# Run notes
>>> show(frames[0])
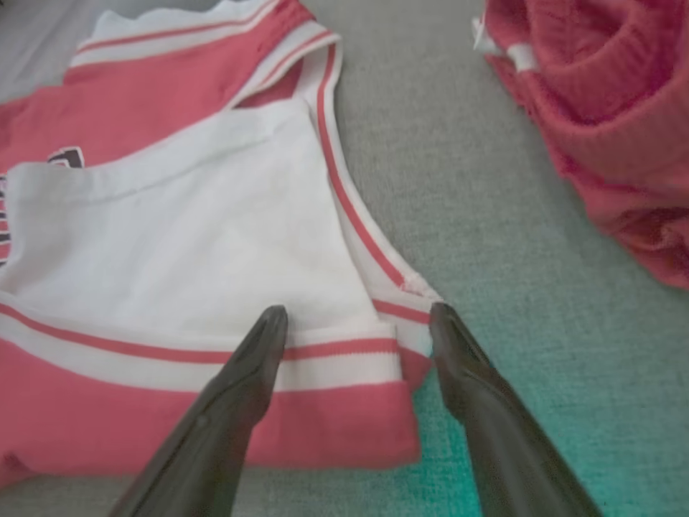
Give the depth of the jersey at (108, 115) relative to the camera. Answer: Roughly 205 mm.
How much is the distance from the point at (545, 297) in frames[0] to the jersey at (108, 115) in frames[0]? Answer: Looks like 237 mm.
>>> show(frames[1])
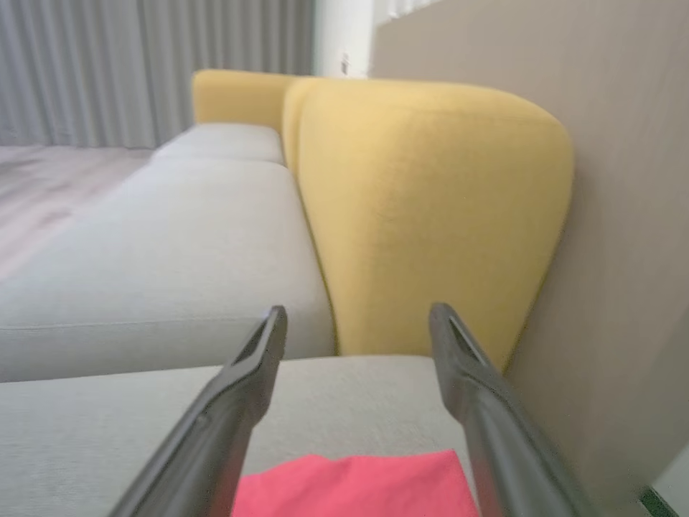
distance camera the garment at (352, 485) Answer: The depth is 218 mm.
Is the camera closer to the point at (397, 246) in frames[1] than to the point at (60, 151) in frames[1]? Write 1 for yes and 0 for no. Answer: 1
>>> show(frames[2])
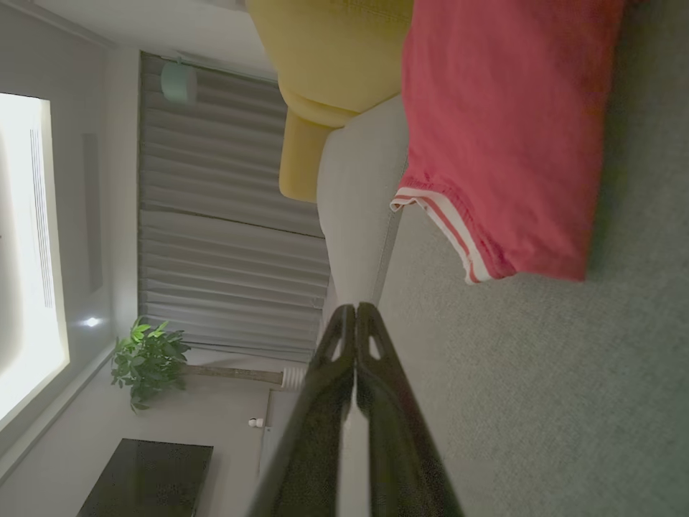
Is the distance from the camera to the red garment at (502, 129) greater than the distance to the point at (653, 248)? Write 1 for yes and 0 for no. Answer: 1
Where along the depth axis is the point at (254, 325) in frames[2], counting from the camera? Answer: Around 4267 mm.
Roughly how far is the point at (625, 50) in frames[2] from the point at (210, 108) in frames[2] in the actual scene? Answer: Estimated: 3951 mm.
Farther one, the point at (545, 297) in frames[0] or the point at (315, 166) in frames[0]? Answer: The point at (315, 166) in frames[0], I'd say.
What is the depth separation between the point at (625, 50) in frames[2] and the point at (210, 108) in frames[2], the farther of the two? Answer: Roughly 3422 mm.
